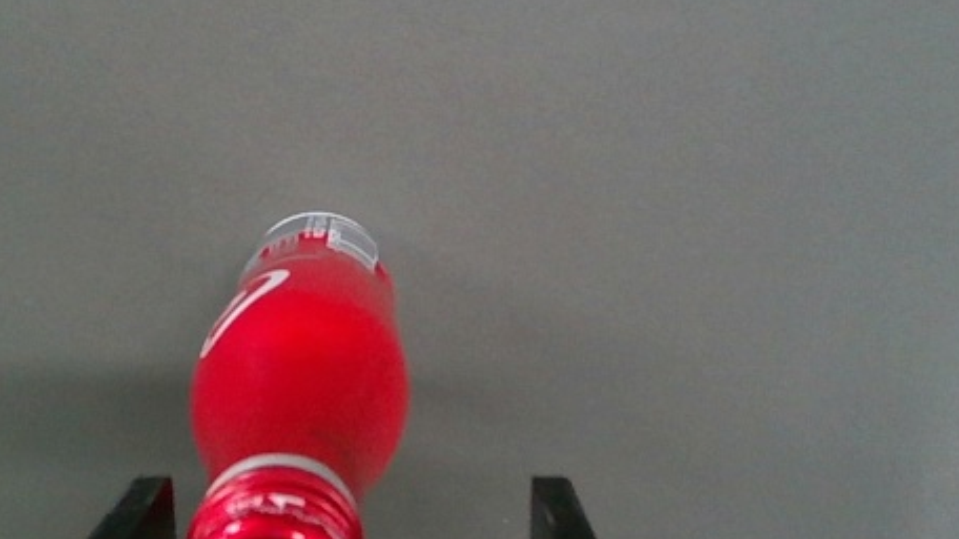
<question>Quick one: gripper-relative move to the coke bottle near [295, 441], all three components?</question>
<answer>Left 7 millimeters; up 17 millimeters; back 10 millimeters</answer>
